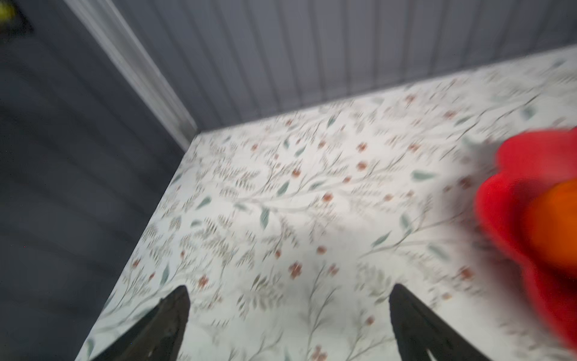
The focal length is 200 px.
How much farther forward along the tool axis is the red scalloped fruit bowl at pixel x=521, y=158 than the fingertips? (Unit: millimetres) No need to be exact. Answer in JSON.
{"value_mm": 130}
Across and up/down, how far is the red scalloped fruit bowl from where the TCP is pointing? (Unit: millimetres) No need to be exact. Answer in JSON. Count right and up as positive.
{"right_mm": 241, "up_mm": 13}
